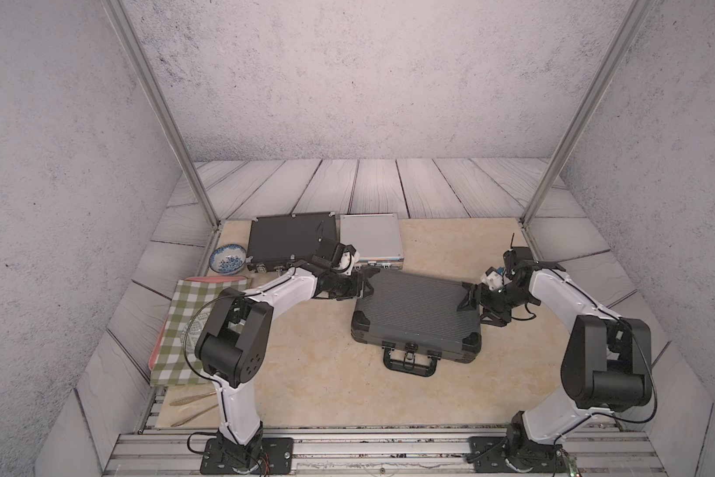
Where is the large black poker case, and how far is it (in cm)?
(417, 321), 86.7 cm
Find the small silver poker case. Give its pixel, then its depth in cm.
(378, 238), 109.8 cm
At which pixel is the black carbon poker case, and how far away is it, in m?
(286, 235), 1.121 m
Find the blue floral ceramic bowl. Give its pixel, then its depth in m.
(229, 259), 1.104 m
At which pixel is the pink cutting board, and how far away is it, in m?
(221, 278), 1.059 m
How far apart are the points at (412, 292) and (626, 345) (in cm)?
49.6
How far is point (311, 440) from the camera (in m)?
0.779
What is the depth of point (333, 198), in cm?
120.0
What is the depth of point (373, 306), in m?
0.902
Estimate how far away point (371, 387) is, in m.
0.849
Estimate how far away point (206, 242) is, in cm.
122.7
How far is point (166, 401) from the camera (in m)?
0.829
